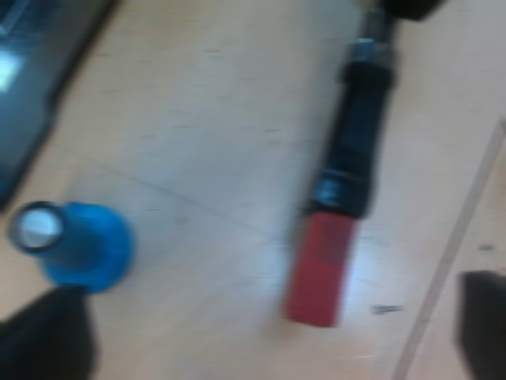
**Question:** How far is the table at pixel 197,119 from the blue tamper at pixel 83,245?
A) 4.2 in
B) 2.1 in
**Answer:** A)

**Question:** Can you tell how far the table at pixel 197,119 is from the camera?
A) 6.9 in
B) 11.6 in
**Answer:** B)

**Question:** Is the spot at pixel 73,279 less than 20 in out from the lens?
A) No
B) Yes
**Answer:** B)

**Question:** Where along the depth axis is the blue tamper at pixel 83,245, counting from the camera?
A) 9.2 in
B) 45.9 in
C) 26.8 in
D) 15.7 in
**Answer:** A)

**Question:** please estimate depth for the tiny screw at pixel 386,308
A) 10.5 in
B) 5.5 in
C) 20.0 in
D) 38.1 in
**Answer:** A)

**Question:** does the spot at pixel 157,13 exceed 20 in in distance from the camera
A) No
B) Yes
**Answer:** A)

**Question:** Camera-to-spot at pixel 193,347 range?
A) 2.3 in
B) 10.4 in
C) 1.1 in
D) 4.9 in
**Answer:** B)

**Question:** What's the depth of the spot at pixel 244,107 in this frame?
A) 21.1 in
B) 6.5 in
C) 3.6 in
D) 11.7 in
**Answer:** D)

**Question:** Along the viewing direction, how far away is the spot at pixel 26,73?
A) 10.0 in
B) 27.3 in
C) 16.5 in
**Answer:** A)

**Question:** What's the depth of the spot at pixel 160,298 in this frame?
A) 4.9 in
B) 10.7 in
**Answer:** B)

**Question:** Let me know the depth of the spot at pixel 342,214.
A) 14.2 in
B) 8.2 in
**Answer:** B)

